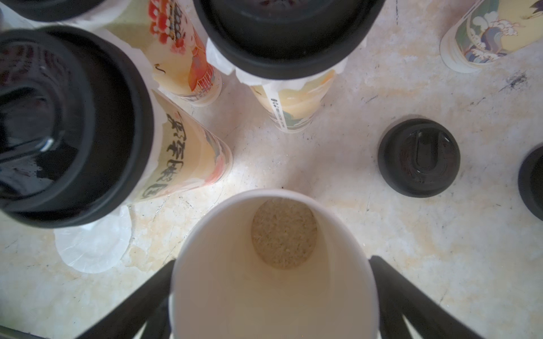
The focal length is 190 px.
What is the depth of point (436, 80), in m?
0.243
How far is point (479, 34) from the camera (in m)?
0.195
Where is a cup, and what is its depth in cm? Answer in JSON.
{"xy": [100, 145], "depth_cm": 8.0}
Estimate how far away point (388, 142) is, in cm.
23.0
